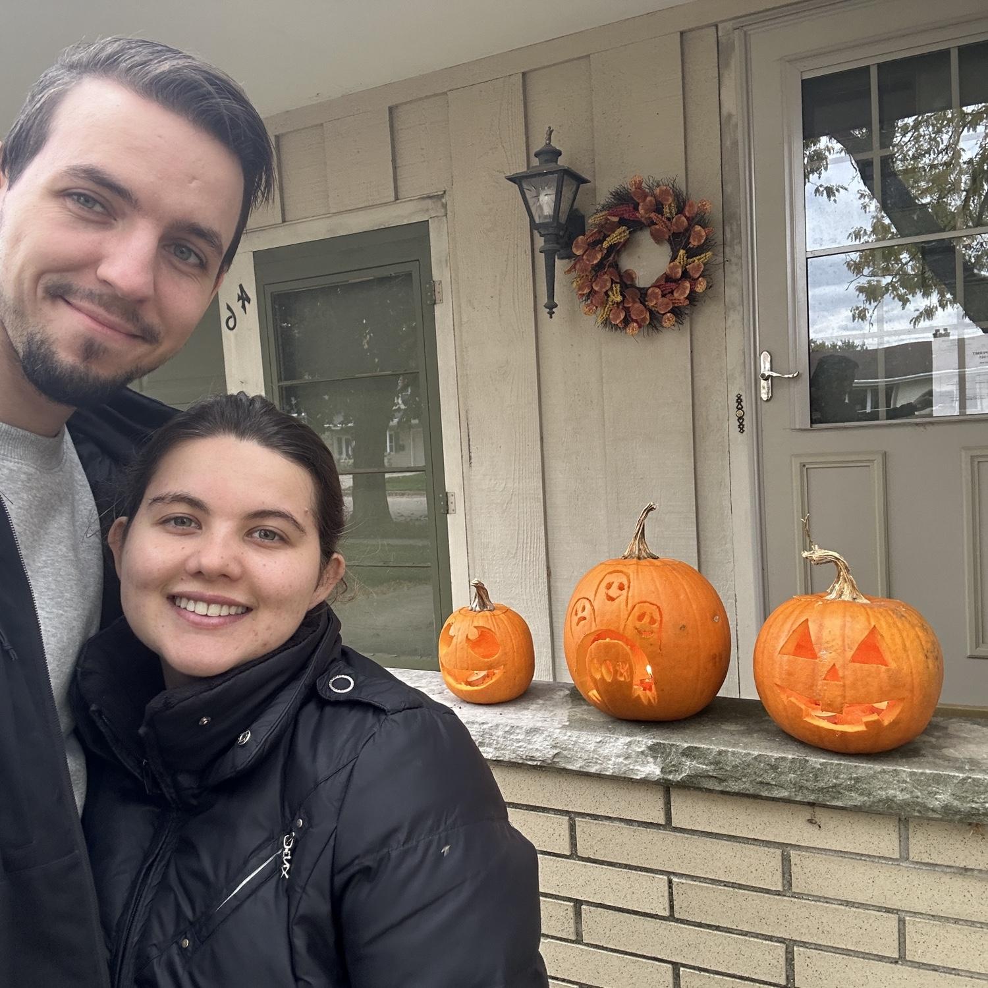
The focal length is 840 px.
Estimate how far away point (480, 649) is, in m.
1.97
